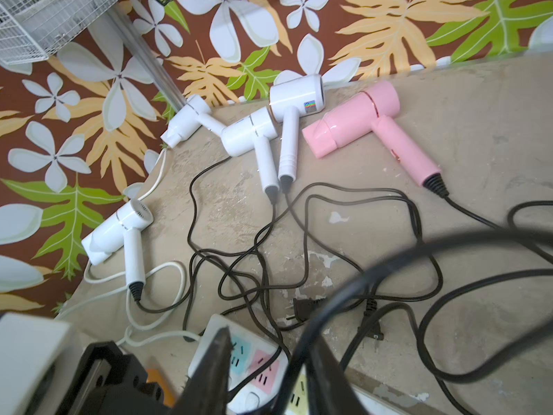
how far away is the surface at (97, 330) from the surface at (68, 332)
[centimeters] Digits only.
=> 47.7
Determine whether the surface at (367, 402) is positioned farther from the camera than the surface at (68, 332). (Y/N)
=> Y
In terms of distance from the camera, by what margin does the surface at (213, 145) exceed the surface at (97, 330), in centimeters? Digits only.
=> 18.9
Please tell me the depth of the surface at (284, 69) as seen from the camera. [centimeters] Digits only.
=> 60.8
